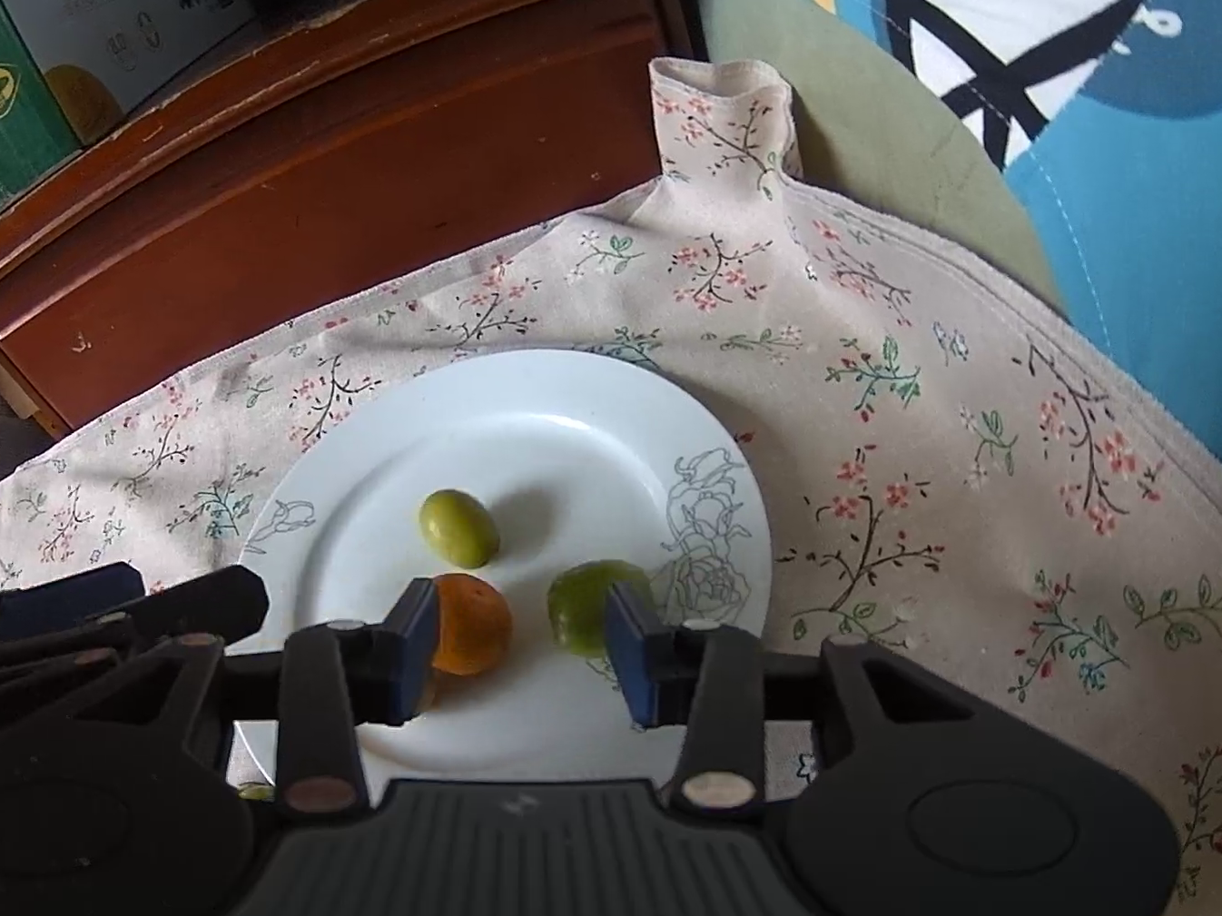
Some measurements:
Quick check: the green fruit seen at x=454, y=524 wider than 70mm?
Answer:
no
Kindly provide the distance between the green fruit seen at x=454, y=524 and the white plate seen at x=585, y=454. (in mm)
Answer:
Just about 60mm.
